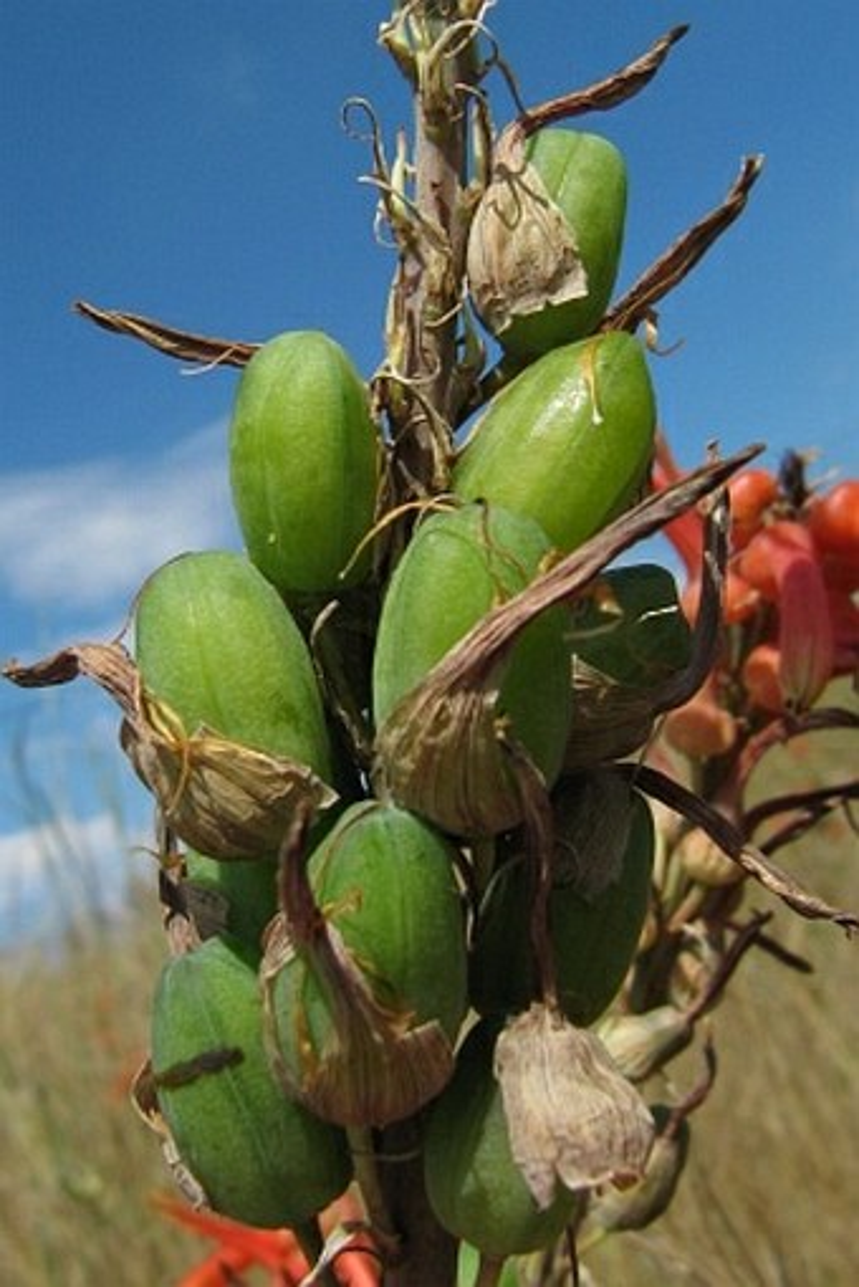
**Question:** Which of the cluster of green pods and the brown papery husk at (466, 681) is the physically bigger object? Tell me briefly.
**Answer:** The cluster of green pods, at its longest.

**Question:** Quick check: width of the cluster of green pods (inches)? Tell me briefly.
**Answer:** About 1.6 in, judging by the image.

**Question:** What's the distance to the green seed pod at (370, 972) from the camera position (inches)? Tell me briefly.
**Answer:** Approximately 8.2 in.

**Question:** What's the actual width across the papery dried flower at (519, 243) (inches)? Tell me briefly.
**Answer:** Somewhere near 0.3 in.

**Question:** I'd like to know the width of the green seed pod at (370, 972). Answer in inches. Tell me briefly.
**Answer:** Something like 0.6 in.

